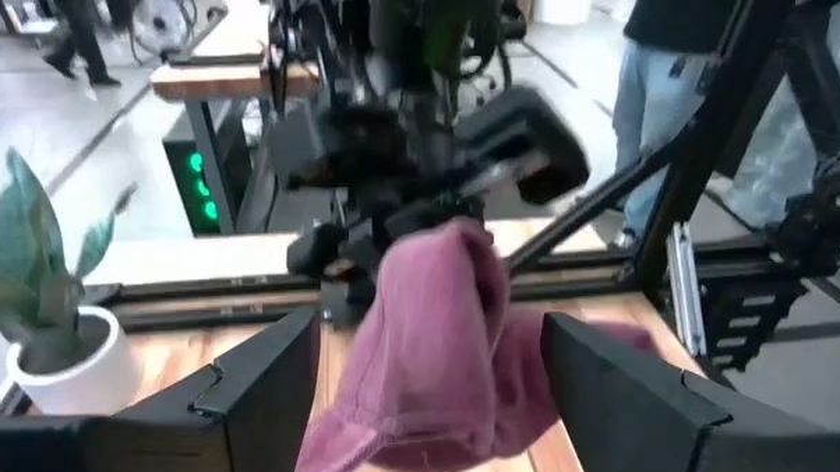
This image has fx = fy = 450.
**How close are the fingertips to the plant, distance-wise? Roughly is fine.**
40 cm

